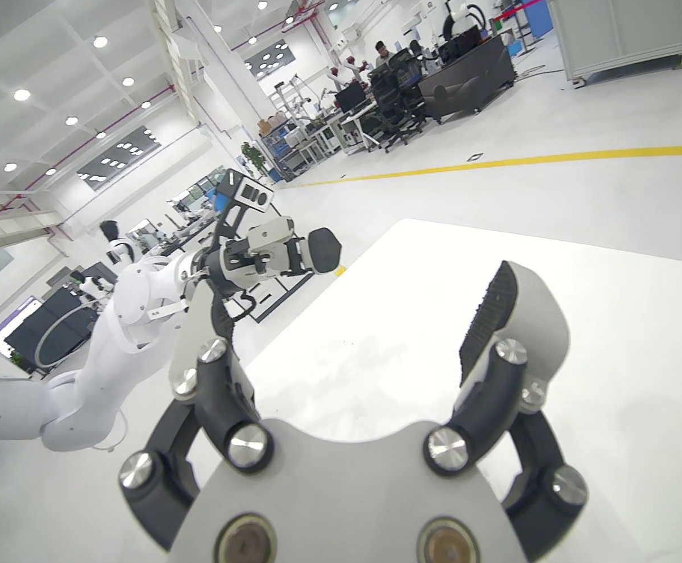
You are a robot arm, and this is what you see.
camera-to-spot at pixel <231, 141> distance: 5.99m
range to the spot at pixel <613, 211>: 1.15m
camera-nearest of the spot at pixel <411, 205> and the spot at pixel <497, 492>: the spot at pixel <497, 492>
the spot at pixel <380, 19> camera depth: 5.21m
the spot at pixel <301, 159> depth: 6.15m
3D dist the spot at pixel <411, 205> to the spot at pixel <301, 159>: 4.63m
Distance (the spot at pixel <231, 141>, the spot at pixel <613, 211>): 6.84m
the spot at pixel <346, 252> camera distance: 2.43m
